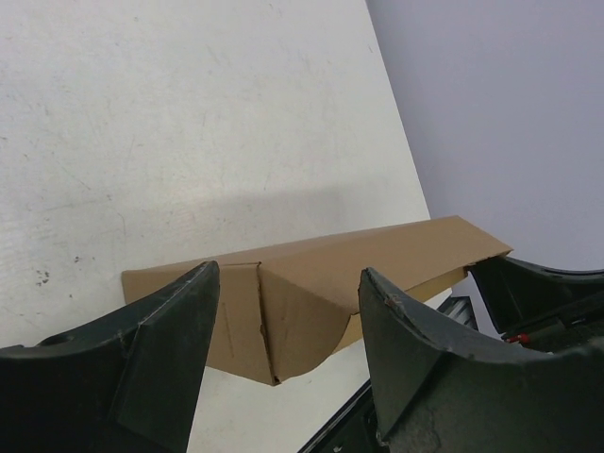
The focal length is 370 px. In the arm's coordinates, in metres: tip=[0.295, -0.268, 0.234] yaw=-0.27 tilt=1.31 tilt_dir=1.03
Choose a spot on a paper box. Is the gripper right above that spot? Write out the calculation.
Paper box: pixel (311, 283)
Going straight down, the gripper lands at: (107, 308)
Gap right in the image ≈ 0.023 m
Gap up in the image ≈ 0.000 m
Image right, in the arm's axes = (cos(yaw), sin(yaw)) = (cos(-0.27), sin(-0.27)) = (0.964, -0.267)
Image up, in the arm's axes = (-sin(yaw), cos(yaw)) = (0.267, 0.964)
Move = gap right × image right + gap up × image up = 0.023 × (0.964, -0.267) + 0.000 × (0.267, 0.964) = (0.022, -0.006) m
Goal = tip + move = (0.295, -0.268) + (0.022, -0.006) = (0.317, -0.274) m
Distance to move = √(0.022² + (-0.006)²) = 0.023 m
Lined up (within 0.02 m)? 0.023 ≥ 0.02, so no
